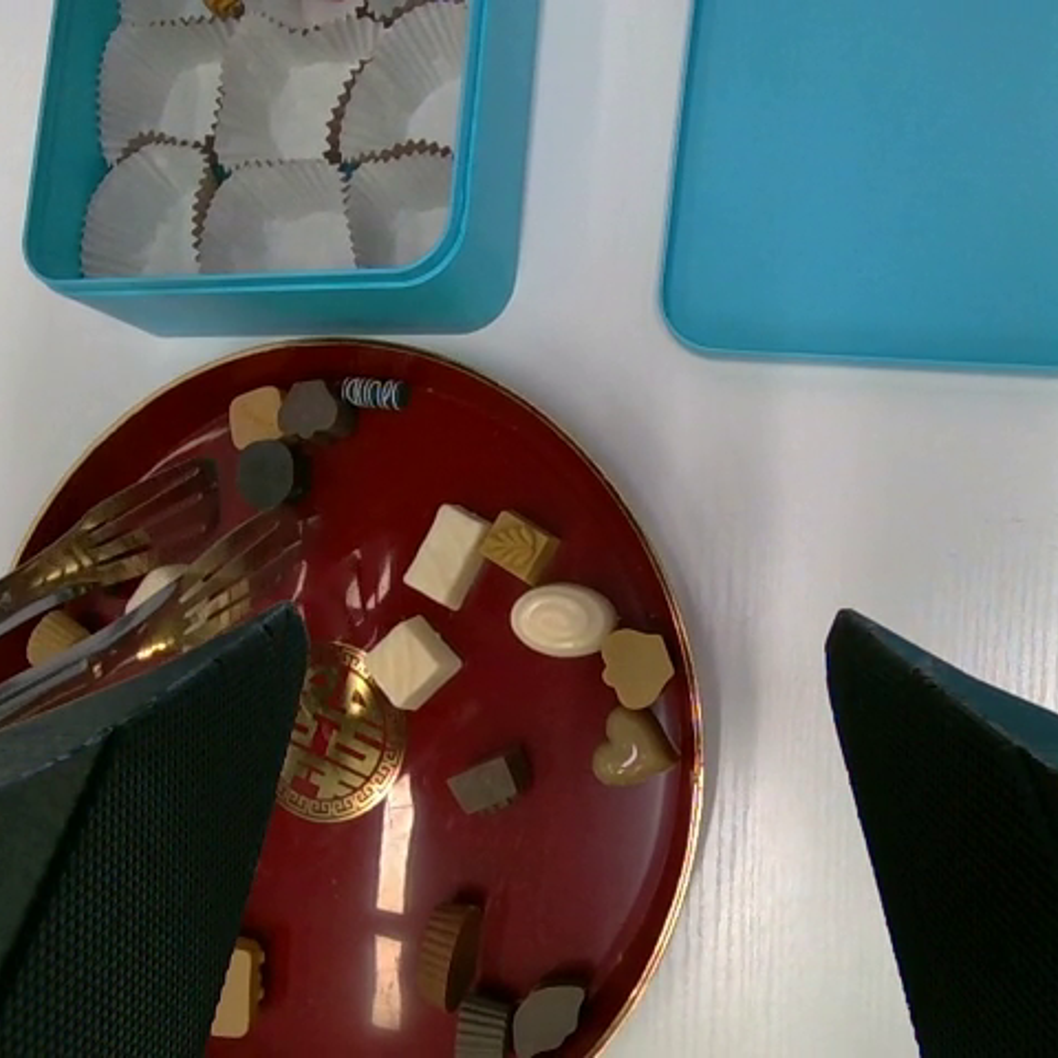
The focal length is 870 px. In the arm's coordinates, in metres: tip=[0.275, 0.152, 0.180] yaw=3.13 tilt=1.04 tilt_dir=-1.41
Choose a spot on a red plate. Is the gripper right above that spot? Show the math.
Red plate: pixel (578, 871)
Where the gripper would land: (693, 642)
Gap right in the image ≈ -0.045 m
Gap up in the image ≈ -0.081 m
Image right, in the arm's axes = (cos(yaw), sin(yaw)) = (cos(3.13), sin(3.13)) = (-1.000, 0.012)
Image up, in the arm's axes = (-sin(yaw), cos(yaw)) = (-0.012, -1.000)
Move = gap right × image right + gap up × image up = -0.045 × (-1.000, 0.012) + (-0.081) × (-0.012, -1.000) = (0.046, 0.080) m
Goal = tip + move = (0.275, 0.152) + (0.046, 0.080) = (0.321, 0.232) m
Distance to move = √(0.046² + 0.080²) = 0.092 m
Lined up (within 0.02 m)? 0.092 ≥ 0.02, so no
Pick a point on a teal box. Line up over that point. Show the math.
Teal box: pixel (455, 292)
Where the gripper would land: (693, 642)
Gap right in the image ≈ -0.081 m
Gap up in the image ≈ 0.125 m
Image right, in the arm's axes = (cos(yaw), sin(yaw)) = (cos(3.13), sin(3.13)) = (-1.000, 0.012)
Image up, in the arm's axes = (-sin(yaw), cos(yaw)) = (-0.012, -1.000)
Move = gap right × image right + gap up × image up = -0.081 × (-1.000, 0.012) + 0.125 × (-0.012, -1.000) = (0.080, -0.126) m
Goal = tip + move = (0.275, 0.152) + (0.080, -0.126) = (0.355, 0.026) m
Distance to move = √(0.080² + (-0.126)²) = 0.149 m
Lined up before moving (within 0.02 m)? 0.149 ≥ 0.02, so no
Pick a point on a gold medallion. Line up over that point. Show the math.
Gold medallion: pixel (342, 765)
Where the gripper would land: (693, 642)
Gap right in the image ≈ -0.140 m
Gap up in the image ≈ -0.048 m
Image right, in the arm's axes = (cos(yaw), sin(yaw)) = (cos(3.13), sin(3.13)) = (-1.000, 0.012)
Image up, in the arm's axes = (-sin(yaw), cos(yaw)) = (-0.012, -1.000)
Move = gap right × image right + gap up × image up = -0.140 × (-1.000, 0.012) + (-0.048) × (-0.012, -1.000) = (0.141, 0.046) m
Goal = tip + move = (0.275, 0.152) + (0.141, 0.046) = (0.416, 0.198) m
Distance to move = √(0.141² + 0.046²) = 0.148 m
Lined up before moving (within 0.02 m)? 0.148 ≥ 0.02, so no
